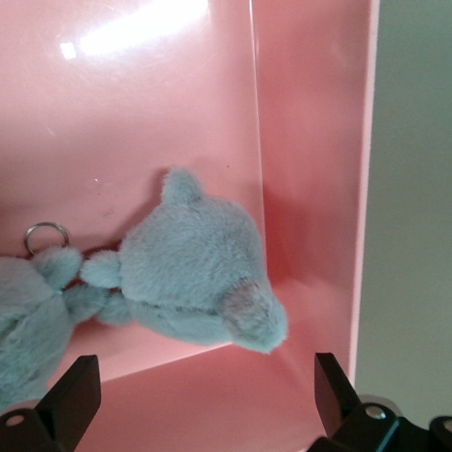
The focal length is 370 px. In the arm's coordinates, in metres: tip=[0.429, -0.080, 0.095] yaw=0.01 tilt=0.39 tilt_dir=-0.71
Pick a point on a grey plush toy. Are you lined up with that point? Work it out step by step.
Grey plush toy: pixel (195, 274)
Going straight down, the gripper lands at: (190, 315)
Error right in the image ≈ 0.004 m
Error up in the image ≈ 0.024 m
Image right, in the arm's axes = (cos(yaw), sin(yaw)) = (cos(0.01), sin(0.01)) = (1.000, 0.010)
Image up, in the arm's axes = (-sin(yaw), cos(yaw)) = (-0.010, 1.000)
Move = error right * image right + error up * image up = 0.004 * (1.000, 0.010) + 0.024 * (-0.010, 1.000) = (0.004, 0.024) m
New position = tip + move = (0.429, -0.080) + (0.004, 0.024) = (0.433, -0.056) m
Length of the move = sqrt(0.004^2 + 0.024^2) = 0.024 m
Lined up (within 0.02 m)? 0.024 >= 0.02, so no
